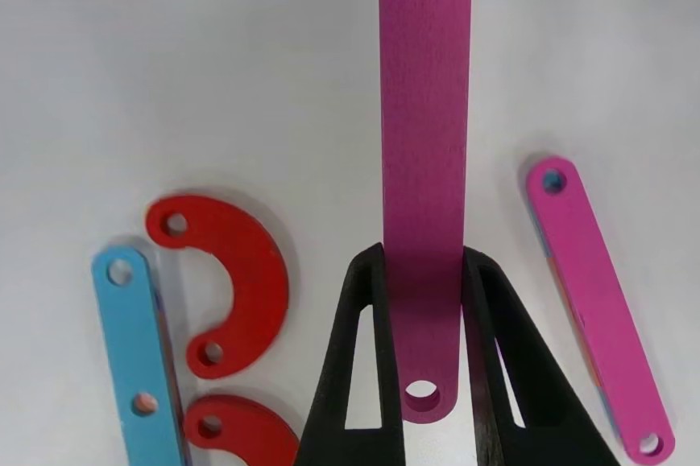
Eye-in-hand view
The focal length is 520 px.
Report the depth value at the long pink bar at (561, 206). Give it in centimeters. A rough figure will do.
19 centimeters

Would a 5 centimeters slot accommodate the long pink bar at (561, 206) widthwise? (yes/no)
yes

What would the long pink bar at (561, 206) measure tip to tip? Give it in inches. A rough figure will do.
5 inches

